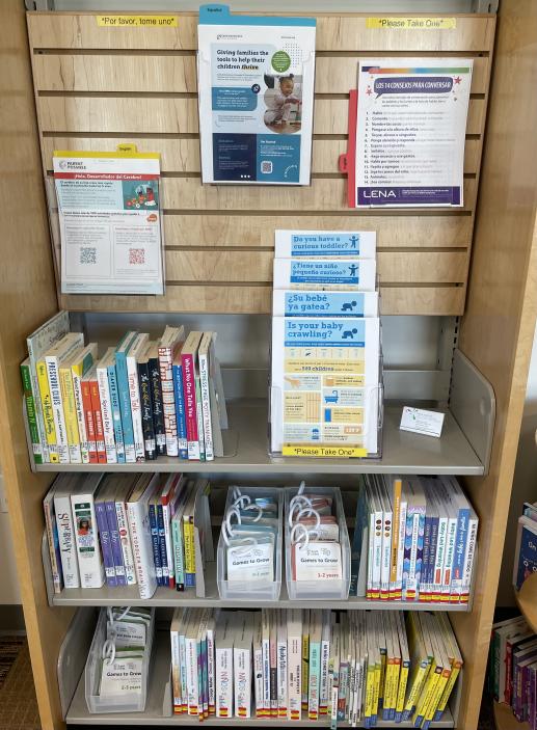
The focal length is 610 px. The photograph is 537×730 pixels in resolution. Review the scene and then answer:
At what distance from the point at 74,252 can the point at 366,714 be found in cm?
148

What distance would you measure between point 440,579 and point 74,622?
104 centimetres

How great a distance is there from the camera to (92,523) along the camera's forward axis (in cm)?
155

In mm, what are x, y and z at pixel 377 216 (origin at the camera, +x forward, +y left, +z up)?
(1583, -284, 386)

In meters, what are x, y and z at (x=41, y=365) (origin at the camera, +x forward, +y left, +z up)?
(1.41, 0.53, 0.00)

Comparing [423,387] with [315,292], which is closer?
[315,292]

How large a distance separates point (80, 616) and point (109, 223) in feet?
3.72

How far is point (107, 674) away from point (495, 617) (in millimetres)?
1306

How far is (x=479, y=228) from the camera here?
5.11 feet

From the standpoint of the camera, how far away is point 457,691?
5.45ft

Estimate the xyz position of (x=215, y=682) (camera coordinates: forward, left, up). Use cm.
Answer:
(166, 14, -87)

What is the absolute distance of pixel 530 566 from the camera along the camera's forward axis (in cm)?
174

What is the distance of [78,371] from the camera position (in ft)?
4.64

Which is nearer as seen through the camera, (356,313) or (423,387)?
(356,313)

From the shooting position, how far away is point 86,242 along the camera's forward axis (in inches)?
62.1

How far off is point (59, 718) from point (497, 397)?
1.44 meters

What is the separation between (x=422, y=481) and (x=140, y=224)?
102 centimetres

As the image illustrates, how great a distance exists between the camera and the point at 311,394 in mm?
1458

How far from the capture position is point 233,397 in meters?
1.83

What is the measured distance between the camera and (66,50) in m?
1.48
